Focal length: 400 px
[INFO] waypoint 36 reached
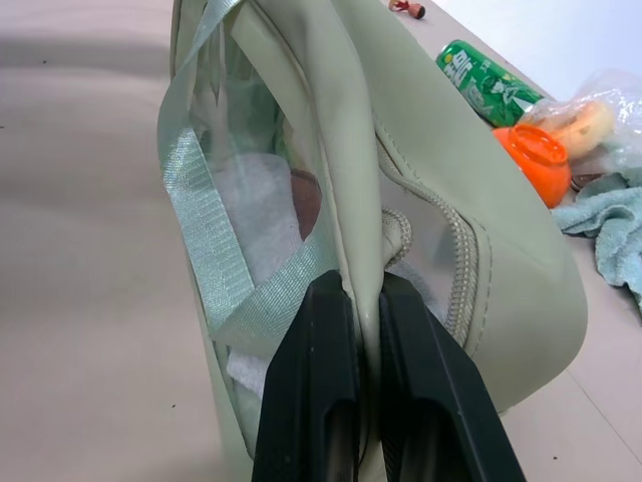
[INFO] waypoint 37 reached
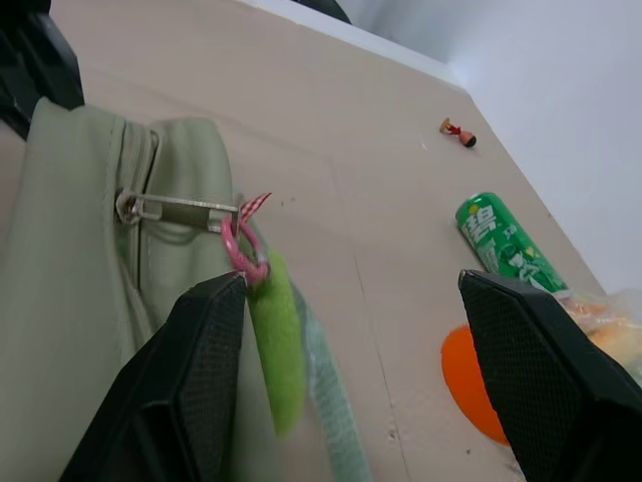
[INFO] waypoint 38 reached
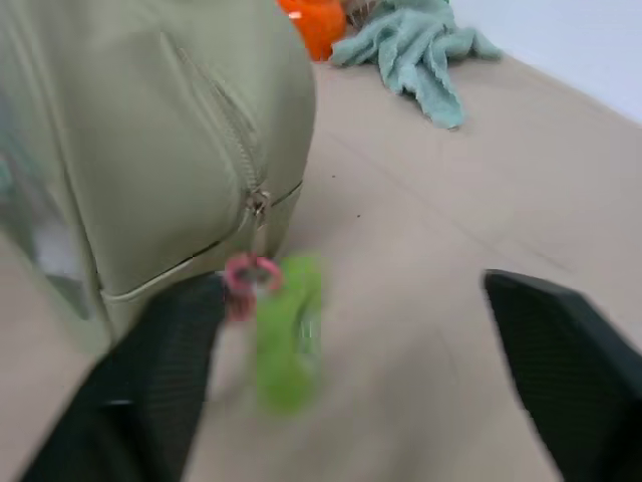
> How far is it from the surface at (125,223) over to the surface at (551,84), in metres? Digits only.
0.611
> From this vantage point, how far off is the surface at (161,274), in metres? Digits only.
0.127
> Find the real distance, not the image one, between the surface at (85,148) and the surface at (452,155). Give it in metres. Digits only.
0.343
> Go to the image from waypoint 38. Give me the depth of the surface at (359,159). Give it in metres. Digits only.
0.342
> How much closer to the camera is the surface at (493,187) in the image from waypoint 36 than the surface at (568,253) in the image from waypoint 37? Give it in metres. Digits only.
0.456
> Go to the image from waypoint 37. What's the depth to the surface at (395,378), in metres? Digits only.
0.313
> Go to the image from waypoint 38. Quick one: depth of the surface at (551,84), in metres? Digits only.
0.544
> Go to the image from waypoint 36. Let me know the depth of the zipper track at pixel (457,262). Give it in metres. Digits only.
0.091
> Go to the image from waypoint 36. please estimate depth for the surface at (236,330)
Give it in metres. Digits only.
0.124
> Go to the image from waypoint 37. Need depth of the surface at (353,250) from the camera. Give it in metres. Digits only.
0.386
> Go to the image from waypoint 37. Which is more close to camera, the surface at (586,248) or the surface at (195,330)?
surface at (195,330)
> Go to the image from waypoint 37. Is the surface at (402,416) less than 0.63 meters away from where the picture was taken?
yep
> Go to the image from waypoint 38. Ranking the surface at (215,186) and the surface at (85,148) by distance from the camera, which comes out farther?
surface at (215,186)
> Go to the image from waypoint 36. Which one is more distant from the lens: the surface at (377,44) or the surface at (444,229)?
surface at (377,44)
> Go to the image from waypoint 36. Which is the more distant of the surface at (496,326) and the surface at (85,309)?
surface at (85,309)
